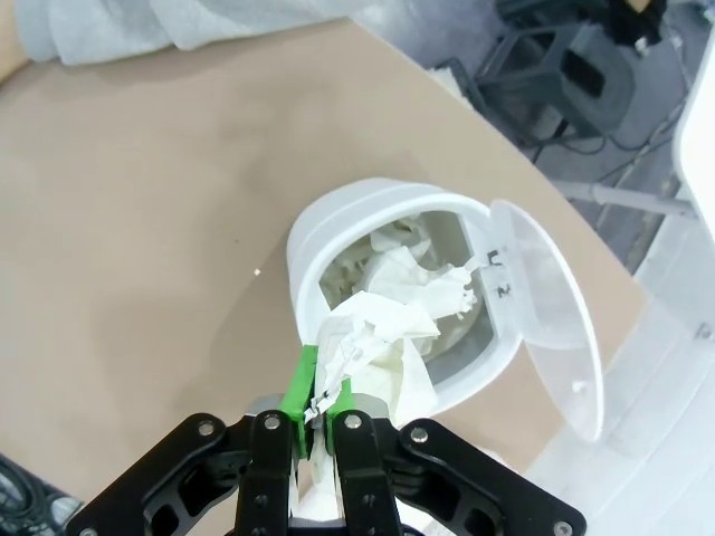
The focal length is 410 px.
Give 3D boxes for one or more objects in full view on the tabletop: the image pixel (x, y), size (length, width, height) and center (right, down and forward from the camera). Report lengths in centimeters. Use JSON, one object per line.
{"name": "white plastic trash bin", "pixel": [531, 294], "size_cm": [14.0, 11.0, 24.0], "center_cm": [4.1, 1.4, 23.4]}

